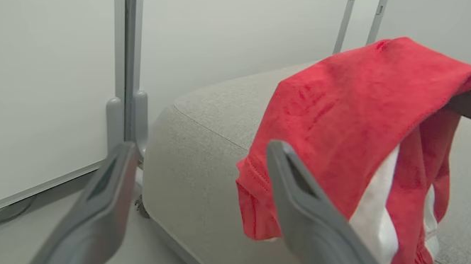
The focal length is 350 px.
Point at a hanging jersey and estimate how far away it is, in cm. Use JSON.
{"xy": [362, 109], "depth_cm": 17.8}
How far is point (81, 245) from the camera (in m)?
0.070
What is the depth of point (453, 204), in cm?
37.3
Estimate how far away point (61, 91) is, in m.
0.708
